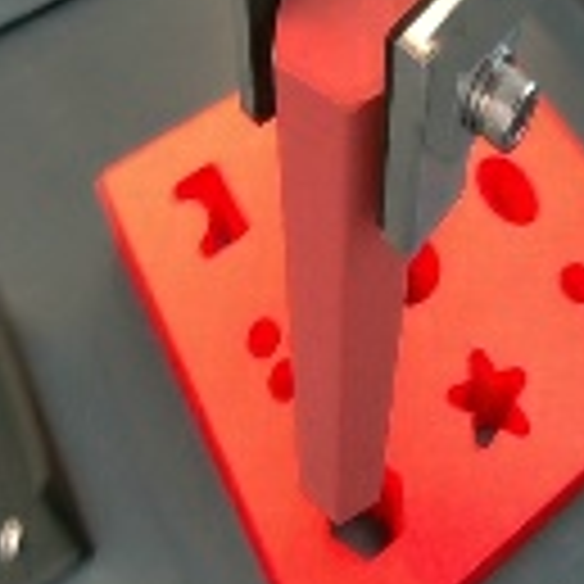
[request] How do the spot at pixel (74, 378) and the spot at pixel (33, 110) compare, which is closer to the camera?
[reply] The spot at pixel (74, 378) is nearer.
[request] Estimate depth: the spot at pixel (129, 473). Answer in millimetres. Roughly is fine.
[reply] Close to 364 mm.
[request] 300 mm: is the spot at pixel (228, 169) farther than that from the camera?
[reply] Yes
[request] Is the spot at pixel (20, 445) less than 220 mm away from where the picture was taken?
[reply] No
[request] Estimate the camera's range to the spot at pixel (278, 246). Answer in millimetres. Roughly is fine.
[reply] It's 358 mm away.
[request] Depth of the spot at pixel (92, 405) from the viewer? Answer in millimetres. Roughly is fine.
[reply] The depth is 379 mm.
[request] Say how far the spot at pixel (92, 405) is from the spot at pixel (74, 378). Answer in millimetres. Roughly is fine.
[reply] Close to 17 mm.
